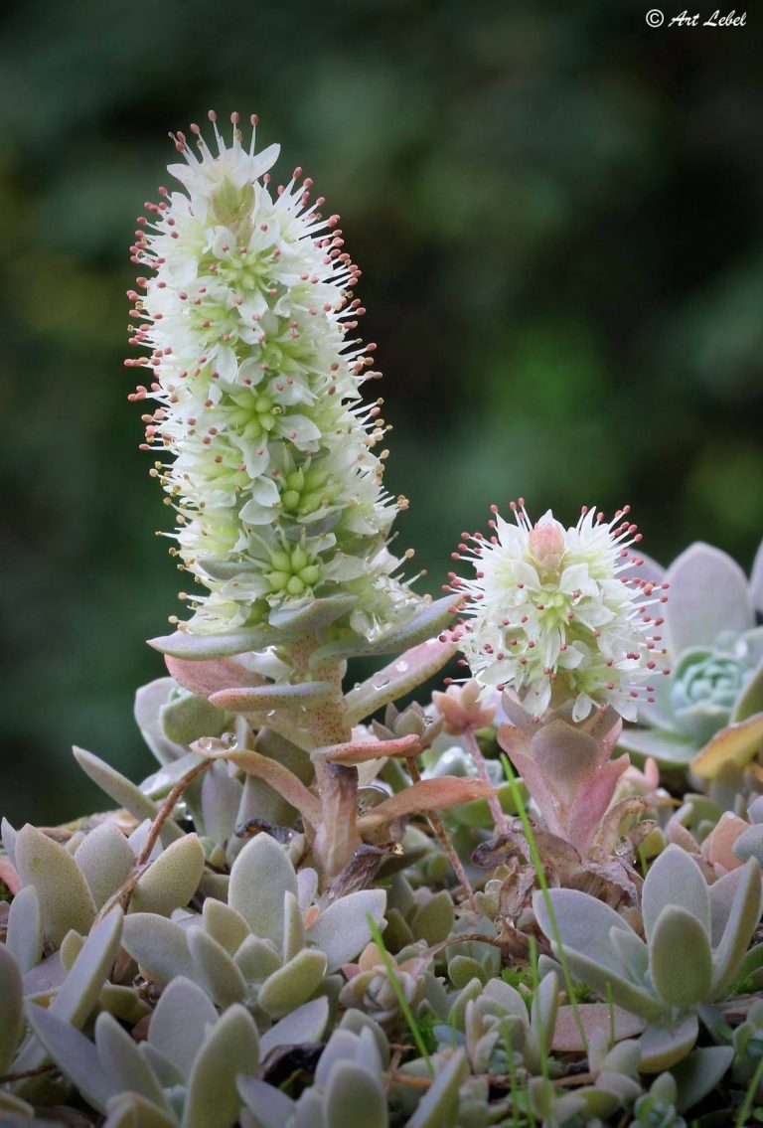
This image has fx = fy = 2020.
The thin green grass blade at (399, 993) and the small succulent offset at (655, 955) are 3.8 cm apart.
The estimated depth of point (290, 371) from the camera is 32.3 cm.
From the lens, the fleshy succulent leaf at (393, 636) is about 33.2 cm away.
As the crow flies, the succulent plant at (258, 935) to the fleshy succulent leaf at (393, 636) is 5.3 cm.
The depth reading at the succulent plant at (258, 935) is 31.7 cm.
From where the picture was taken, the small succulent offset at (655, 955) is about 29.5 cm away.
